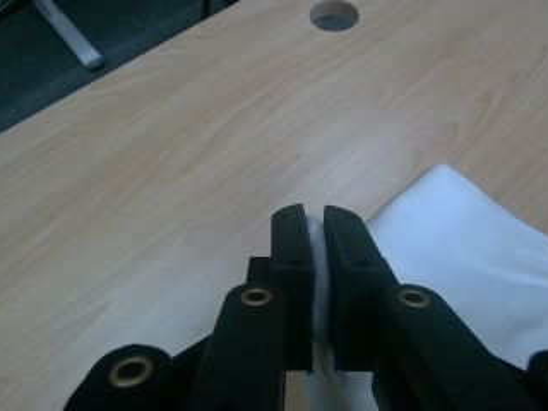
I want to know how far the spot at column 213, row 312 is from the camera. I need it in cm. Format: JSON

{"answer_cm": 24.4}

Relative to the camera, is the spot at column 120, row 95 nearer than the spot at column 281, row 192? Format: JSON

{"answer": false}

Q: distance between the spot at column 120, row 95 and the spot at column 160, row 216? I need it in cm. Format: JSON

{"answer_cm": 13.6}

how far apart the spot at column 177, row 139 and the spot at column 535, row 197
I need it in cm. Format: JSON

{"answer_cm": 28.0}

